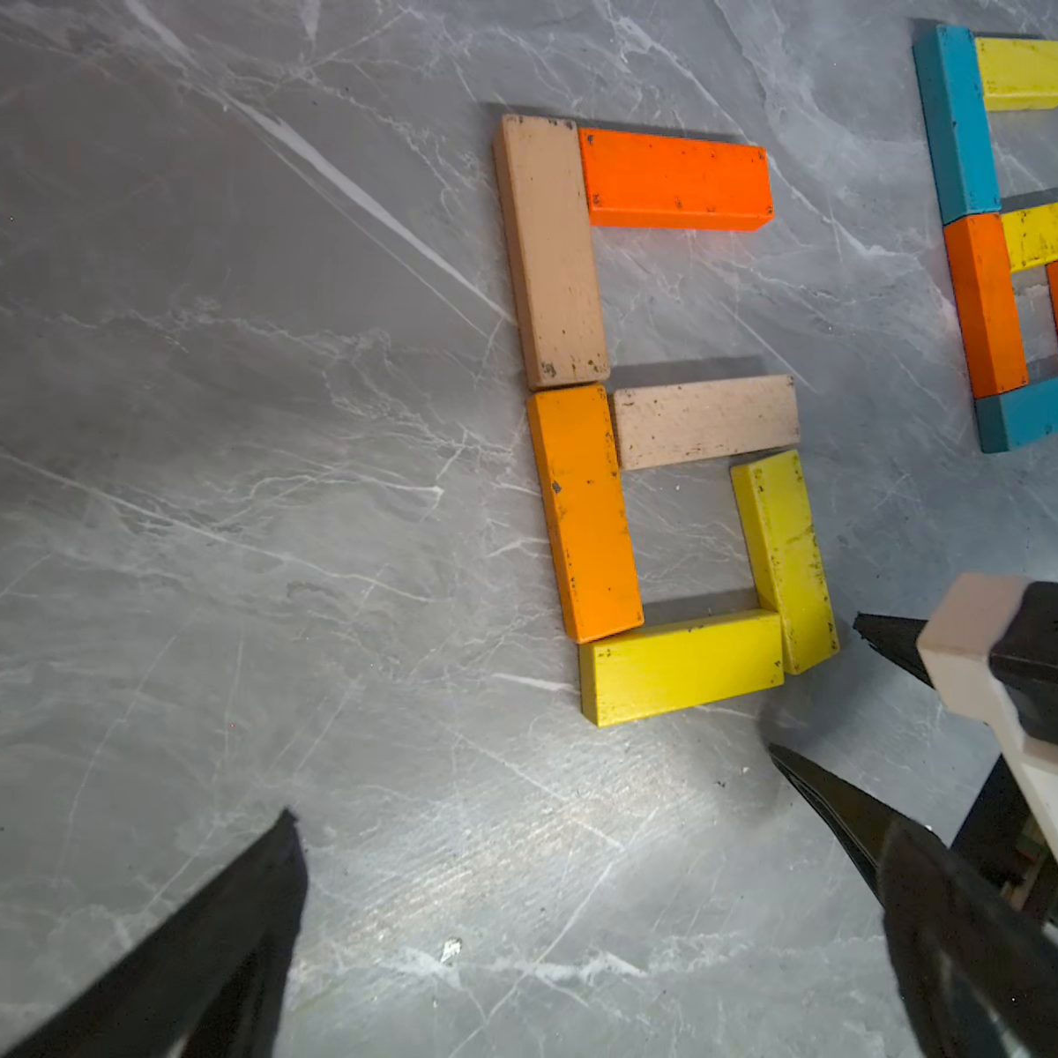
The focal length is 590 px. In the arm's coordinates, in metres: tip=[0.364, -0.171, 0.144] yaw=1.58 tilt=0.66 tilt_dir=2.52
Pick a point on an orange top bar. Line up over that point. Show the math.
Orange top bar: pixel (660, 182)
Where the gripper would land: (450, 688)
Gap right in the picture ≈ 0.077 m
Gap up in the picture ≈ 0.182 m
Picture right, in the arm's axes = (cos(yaw), sin(yaw)) = (cos(1.58), sin(1.58)) = (-0.009, 1.000)
Picture up, in the arm's axes = (-sin(yaw), cos(yaw)) = (-1.000, -0.009)
Move = gap right * picture right + gap up * picture up = 0.077 * (-0.009, 1.000) + 0.182 * (-1.000, -0.009) = (-0.183, 0.075) m
Target = tip + move = (0.364, -0.171) + (-0.183, 0.075) = (0.181, -0.096) m
Distance to move = sqrt((-0.183)^2 + 0.075^2) = 0.198 m
Lined up before the move (within 0.02 m)? 0.198 >= 0.02, so no
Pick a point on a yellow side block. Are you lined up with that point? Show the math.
Yellow side block: pixel (690, 663)
Where the gripper would land: (450, 688)
Gap right in the picture ≈ 0.091 m
Gap up in the picture ≈ 0.004 m
Picture right, in the arm's axes = (cos(yaw), sin(yaw)) = (cos(1.58), sin(1.58)) = (-0.009, 1.000)
Picture up, in the arm's axes = (-sin(yaw), cos(yaw)) = (-1.000, -0.009)
Move = gap right * picture right + gap up * picture up = 0.091 * (-0.009, 1.000) + 0.004 * (-1.000, -0.009) = (-0.005, 0.091) m
Target = tip + move = (0.364, -0.171) + (-0.005, 0.091) = (0.359, -0.080) m
Distance to move = sqrt((-0.005)^2 + 0.091^2) = 0.091 m
Lined up (within 0.02 m)? 0.091 >= 0.02, so no
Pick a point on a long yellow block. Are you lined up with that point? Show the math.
Long yellow block: pixel (772, 497)
Where the gripper would land: (450, 688)
Gap right in the picture ≈ 0.133 m
Gap up in the picture ≈ 0.067 m
Picture right, in the arm's axes = (cos(yaw), sin(yaw)) = (cos(1.58), sin(1.58)) = (-0.009, 1.000)
Picture up, in the arm's axes = (-sin(yaw), cos(yaw)) = (-1.000, -0.009)
Move = gap right * picture right + gap up * picture up = 0.133 * (-0.009, 1.000) + 0.067 * (-1.000, -0.009) = (-0.068, 0.132) m
Target = tip + move = (0.364, -0.171) + (-0.068, 0.132) = (0.296, -0.039) m
Distance to move = sqrt((-0.068)^2 + 0.132^2) = 0.148 m
Lined up (within 0.02 m)? 0.148 >= 0.02, so no
